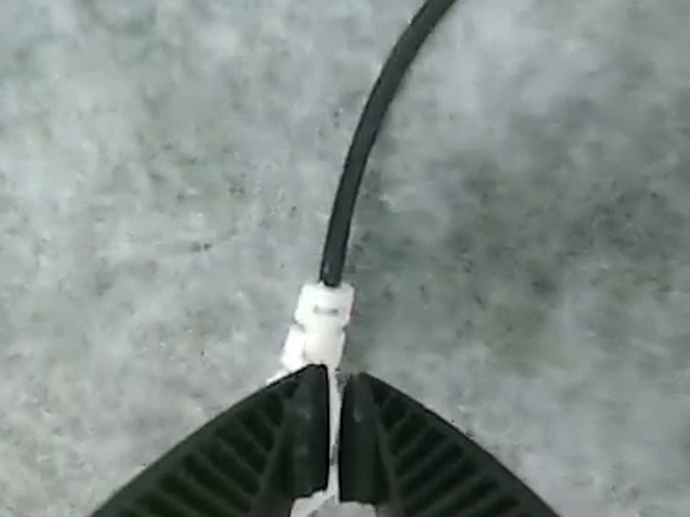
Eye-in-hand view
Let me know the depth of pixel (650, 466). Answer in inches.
The range from the camera to pixel (650, 466) is 5.6in.
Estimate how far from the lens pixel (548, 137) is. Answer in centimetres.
Looking through the camera, pixel (548, 137) is about 12.8cm away.
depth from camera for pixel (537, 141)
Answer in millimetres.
Looking through the camera, pixel (537, 141) is about 129mm away.
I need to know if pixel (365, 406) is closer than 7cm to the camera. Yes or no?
No
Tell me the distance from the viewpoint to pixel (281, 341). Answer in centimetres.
Relative to the camera, pixel (281, 341) sits at a depth of 14.0cm.
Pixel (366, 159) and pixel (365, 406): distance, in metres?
A straight line from pixel (366, 159) to pixel (365, 406) would be 0.039m long.
